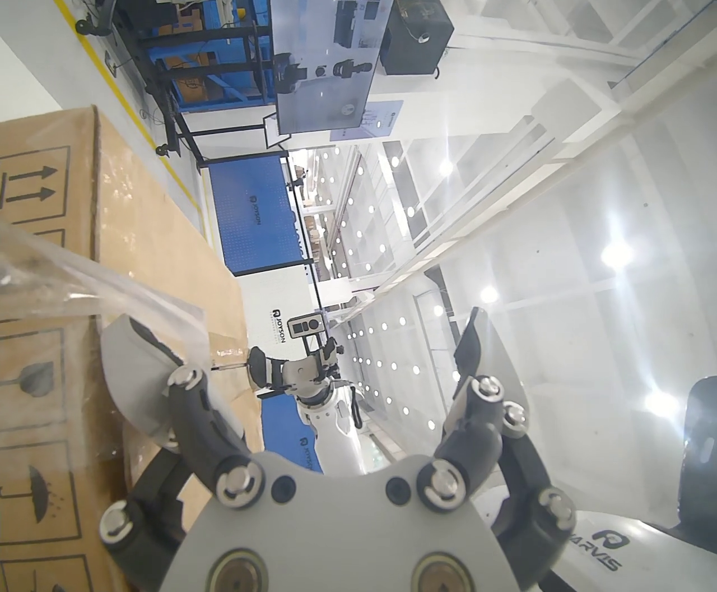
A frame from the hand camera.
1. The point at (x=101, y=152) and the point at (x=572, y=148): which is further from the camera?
the point at (x=572, y=148)
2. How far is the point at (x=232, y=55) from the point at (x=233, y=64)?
13 centimeters
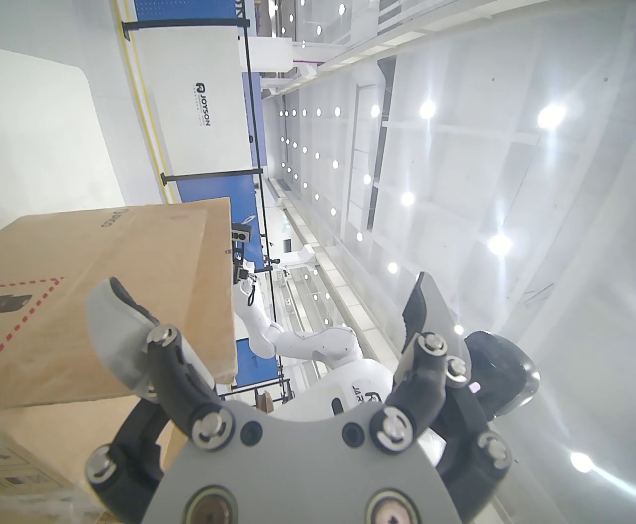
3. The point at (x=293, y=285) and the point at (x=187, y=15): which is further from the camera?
the point at (x=293, y=285)
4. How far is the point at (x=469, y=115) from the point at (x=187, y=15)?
402 centimeters
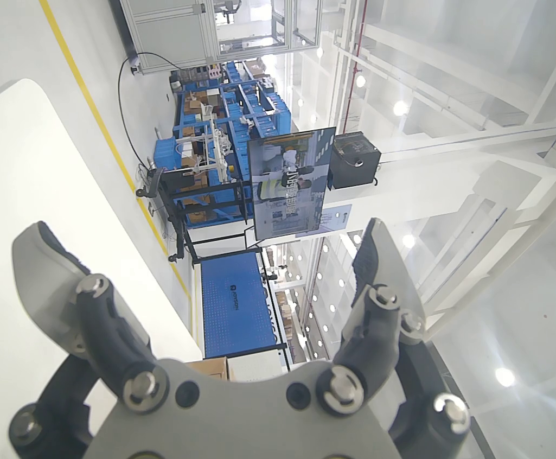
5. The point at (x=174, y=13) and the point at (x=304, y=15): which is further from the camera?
the point at (x=304, y=15)
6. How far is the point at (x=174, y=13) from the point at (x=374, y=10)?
399 centimeters
